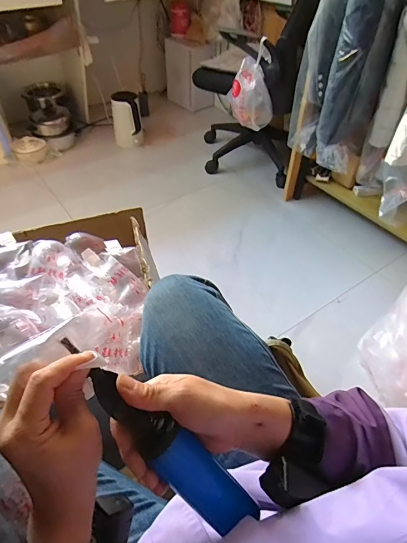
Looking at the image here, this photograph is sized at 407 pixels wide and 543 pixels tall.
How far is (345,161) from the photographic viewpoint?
53.03 inches

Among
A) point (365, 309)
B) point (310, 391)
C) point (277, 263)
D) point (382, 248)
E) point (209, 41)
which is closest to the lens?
point (310, 391)

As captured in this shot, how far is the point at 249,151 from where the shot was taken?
6.166 ft

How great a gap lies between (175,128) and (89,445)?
2364 millimetres

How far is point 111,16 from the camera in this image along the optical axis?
1.93 metres

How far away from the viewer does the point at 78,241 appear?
0.87 meters

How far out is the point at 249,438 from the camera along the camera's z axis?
33.6 cm

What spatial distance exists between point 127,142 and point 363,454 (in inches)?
79.28

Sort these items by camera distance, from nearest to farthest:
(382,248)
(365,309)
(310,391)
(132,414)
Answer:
(132,414) < (310,391) < (365,309) < (382,248)

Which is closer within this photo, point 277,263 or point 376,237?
point 376,237

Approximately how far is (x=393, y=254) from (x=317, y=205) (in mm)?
400

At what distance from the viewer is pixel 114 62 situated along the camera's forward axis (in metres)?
2.08

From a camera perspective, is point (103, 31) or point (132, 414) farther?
point (103, 31)

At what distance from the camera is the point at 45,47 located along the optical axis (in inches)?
71.50

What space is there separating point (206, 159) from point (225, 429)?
1.77m

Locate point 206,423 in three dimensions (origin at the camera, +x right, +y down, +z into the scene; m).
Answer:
(0.003, 0.130, 0.317)

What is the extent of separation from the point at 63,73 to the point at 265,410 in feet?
8.33

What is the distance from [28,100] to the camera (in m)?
2.20

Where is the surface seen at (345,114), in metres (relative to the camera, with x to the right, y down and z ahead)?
(0.461, -0.511, 1.205)

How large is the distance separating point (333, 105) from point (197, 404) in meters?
1.19

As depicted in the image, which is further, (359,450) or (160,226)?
(160,226)

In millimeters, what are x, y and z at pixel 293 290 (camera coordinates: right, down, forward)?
(448, 93, 1845)

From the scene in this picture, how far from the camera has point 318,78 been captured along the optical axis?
49.39 inches
